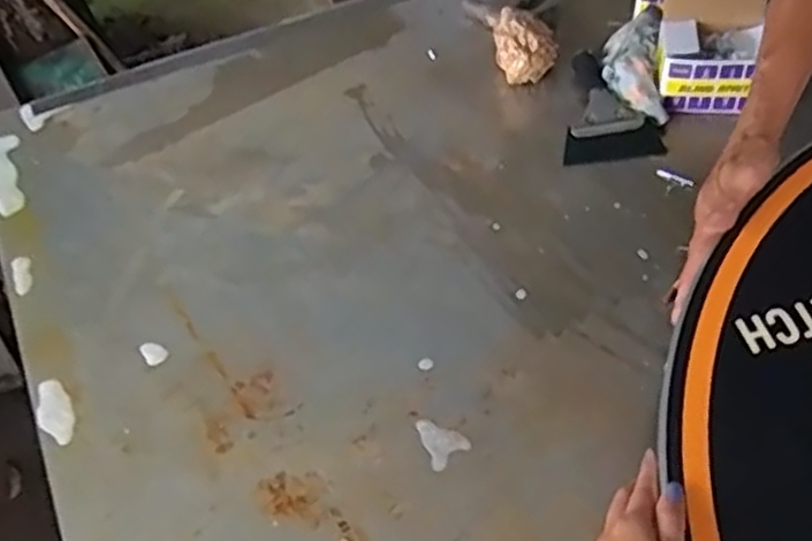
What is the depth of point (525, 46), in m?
1.009
